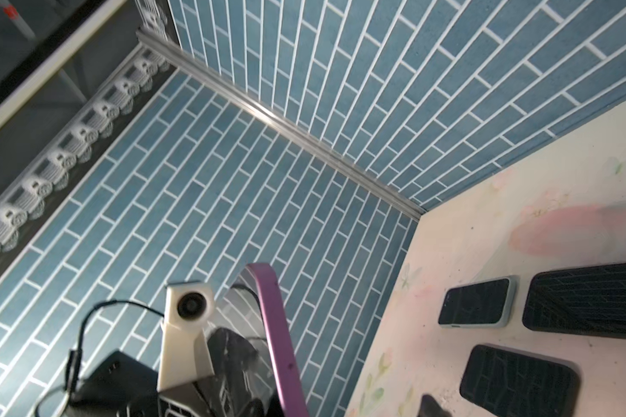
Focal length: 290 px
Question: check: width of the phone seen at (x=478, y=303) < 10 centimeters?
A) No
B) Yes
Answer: B) Yes

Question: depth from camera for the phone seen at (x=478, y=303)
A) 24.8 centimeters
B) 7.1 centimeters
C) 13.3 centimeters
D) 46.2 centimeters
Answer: D) 46.2 centimeters

